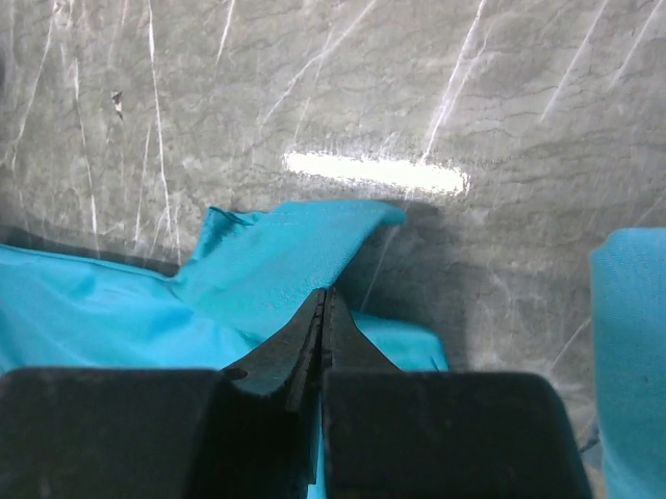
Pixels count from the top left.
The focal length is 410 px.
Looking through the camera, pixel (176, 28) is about 265 mm away.
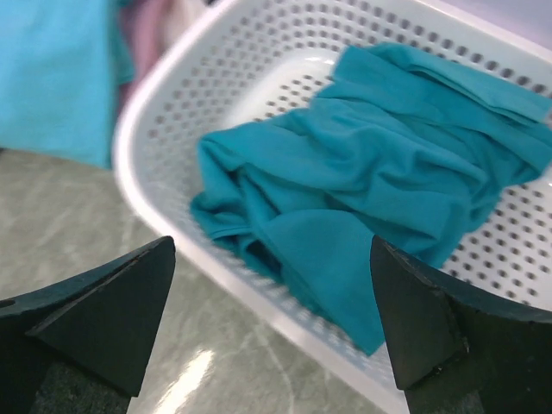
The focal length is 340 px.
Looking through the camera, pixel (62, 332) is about 76 mm away.
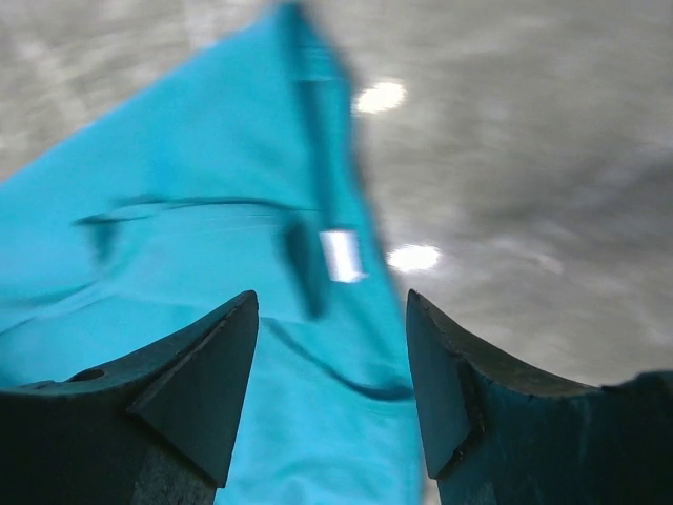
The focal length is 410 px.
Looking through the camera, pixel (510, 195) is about 174 mm away.
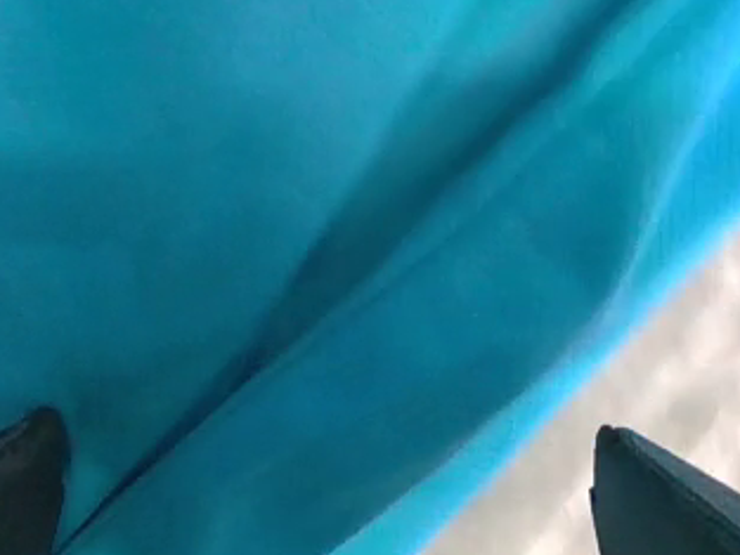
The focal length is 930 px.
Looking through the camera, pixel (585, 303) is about 174 mm away.
